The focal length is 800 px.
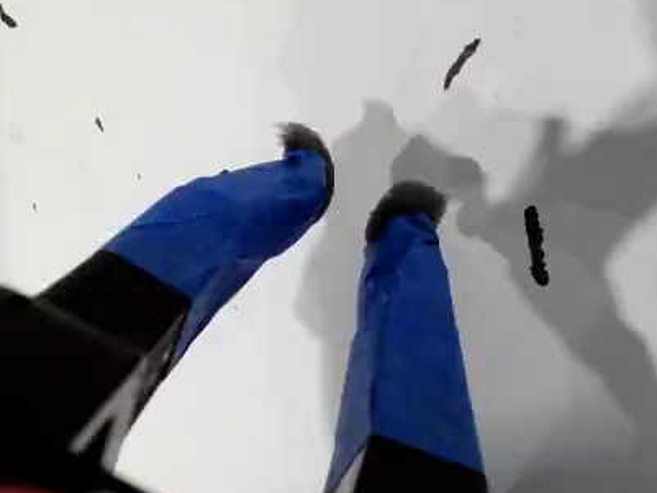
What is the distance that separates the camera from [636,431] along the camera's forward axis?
16.4 centimetres

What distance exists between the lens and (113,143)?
22.9 centimetres

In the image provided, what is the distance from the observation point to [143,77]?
219 mm

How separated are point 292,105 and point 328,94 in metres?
0.011

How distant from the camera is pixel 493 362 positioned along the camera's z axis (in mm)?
179

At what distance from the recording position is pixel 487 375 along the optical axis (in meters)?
0.180

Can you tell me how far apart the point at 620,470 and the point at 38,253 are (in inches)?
7.10

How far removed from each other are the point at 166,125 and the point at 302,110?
0.044 meters

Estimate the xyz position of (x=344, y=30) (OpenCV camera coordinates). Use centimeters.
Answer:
(0.4, -4.9, 18.4)

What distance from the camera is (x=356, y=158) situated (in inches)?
7.42

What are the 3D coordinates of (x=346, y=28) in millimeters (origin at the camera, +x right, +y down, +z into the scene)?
(4, -49, 184)

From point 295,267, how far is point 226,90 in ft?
0.156

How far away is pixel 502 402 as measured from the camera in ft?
0.591

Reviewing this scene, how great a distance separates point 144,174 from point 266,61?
0.051 metres

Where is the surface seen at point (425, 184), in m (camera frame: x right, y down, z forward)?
(0.022, -0.014, 0.180)

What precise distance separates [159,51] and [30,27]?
48 millimetres

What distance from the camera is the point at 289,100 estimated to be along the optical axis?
0.642ft

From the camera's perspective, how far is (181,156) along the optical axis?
216 mm
